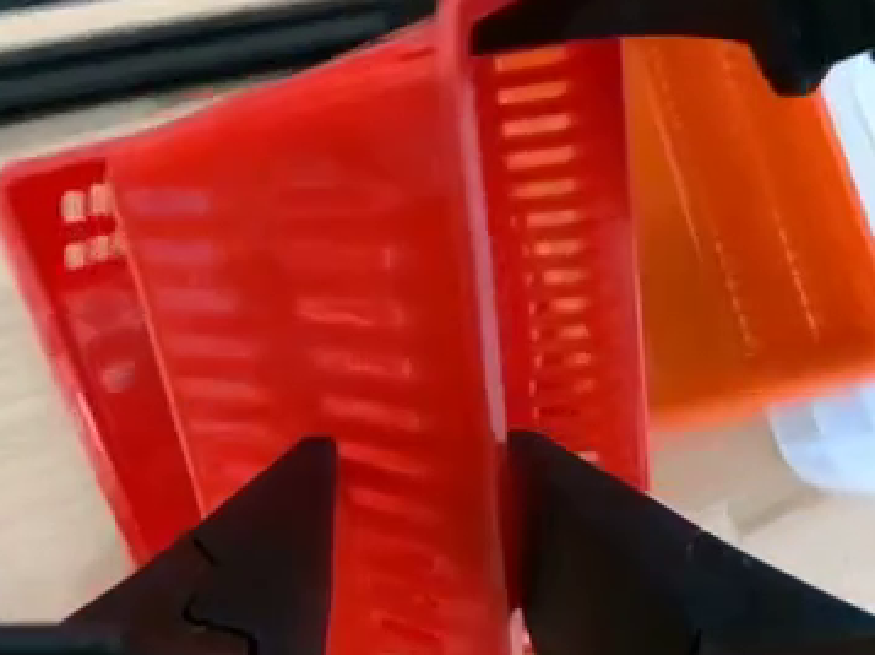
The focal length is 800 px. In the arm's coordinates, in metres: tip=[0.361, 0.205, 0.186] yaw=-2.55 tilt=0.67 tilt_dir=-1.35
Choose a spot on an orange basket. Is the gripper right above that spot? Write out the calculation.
Orange basket: pixel (768, 307)
Where the gripper would land: (412, 470)
Offset right in the image ≈ 0.167 m
Offset up in the image ≈ 0.067 m
Image right, in the arm's axes = (cos(yaw), sin(yaw)) = (cos(-2.55), sin(-2.55)) = (-0.830, -0.558)
Image up, in the arm's axes = (-sin(yaw), cos(yaw)) = (0.558, -0.830)
Move = offset right × image right + offset up × image up = 0.167 × (-0.830, -0.558) + 0.067 × (0.558, -0.830) = (-0.101, -0.149) m
New position = tip + move = (0.361, 0.205) + (-0.101, -0.149) = (0.260, 0.056) m
Distance to move = √((-0.101)² + (-0.149)²) = 0.180 m
Lined up (within 0.02 m)? 0.180 ≥ 0.02, so no
